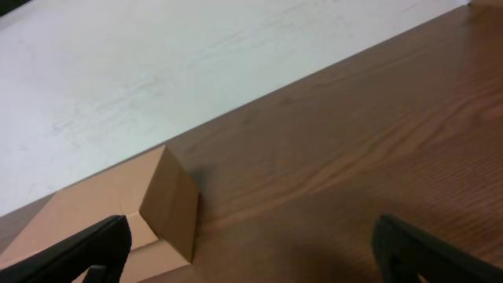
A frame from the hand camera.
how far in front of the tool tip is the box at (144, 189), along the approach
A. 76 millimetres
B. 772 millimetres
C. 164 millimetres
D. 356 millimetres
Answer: C.
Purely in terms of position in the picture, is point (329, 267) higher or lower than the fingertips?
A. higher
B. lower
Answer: B.
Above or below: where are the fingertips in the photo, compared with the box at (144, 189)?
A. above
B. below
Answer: B.
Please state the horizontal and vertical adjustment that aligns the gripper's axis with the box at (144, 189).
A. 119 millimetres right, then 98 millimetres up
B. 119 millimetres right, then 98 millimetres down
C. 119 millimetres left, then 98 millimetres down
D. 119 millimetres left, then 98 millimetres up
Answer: C.
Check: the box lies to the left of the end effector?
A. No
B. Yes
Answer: B.
